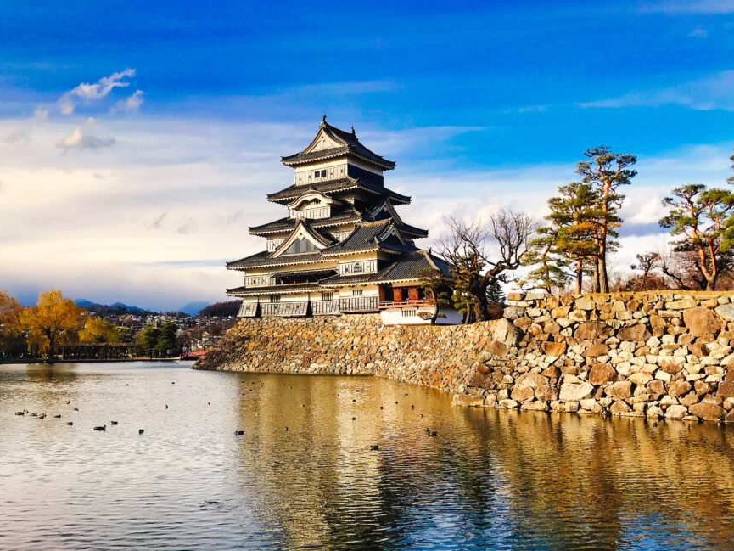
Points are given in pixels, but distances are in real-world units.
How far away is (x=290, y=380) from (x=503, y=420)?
2344 centimetres

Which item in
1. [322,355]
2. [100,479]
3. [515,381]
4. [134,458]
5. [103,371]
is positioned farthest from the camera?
[103,371]

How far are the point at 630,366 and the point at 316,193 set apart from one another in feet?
128

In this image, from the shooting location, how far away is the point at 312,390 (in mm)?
34319

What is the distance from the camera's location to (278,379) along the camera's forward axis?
4351 cm

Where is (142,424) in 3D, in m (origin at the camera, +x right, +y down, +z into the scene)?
(-7.70, 5.09, 21.73)

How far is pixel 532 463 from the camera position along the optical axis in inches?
562

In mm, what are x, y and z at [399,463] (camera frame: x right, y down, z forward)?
(724, 4259, 14568)

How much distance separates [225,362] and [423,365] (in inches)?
938

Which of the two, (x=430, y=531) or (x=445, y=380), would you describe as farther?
(x=445, y=380)

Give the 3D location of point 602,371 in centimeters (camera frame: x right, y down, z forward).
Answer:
(807, 330, 2245)

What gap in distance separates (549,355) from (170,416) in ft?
46.8

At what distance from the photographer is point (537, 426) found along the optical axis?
1973cm

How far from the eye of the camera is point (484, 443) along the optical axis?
16882 millimetres

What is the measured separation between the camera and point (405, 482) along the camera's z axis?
1275 cm

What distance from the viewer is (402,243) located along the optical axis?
53143mm

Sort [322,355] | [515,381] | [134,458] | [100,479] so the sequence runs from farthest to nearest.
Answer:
[322,355] → [515,381] → [134,458] → [100,479]

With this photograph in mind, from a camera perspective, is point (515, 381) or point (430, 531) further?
point (515, 381)

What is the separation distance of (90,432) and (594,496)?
14912 millimetres

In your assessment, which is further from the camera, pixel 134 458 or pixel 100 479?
pixel 134 458

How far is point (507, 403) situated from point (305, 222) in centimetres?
3421

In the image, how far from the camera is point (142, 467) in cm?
1436

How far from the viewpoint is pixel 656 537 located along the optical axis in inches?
368
